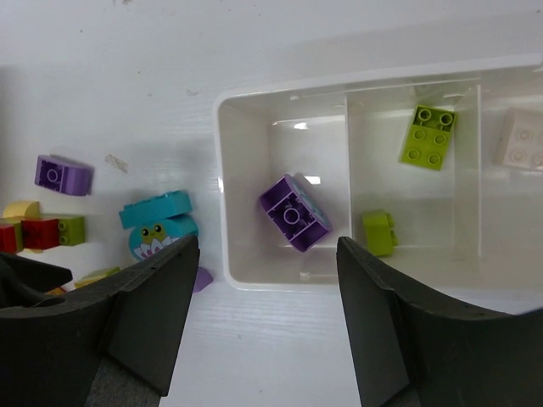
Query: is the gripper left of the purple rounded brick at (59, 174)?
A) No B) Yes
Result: A
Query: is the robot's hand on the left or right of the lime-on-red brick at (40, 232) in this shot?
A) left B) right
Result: B
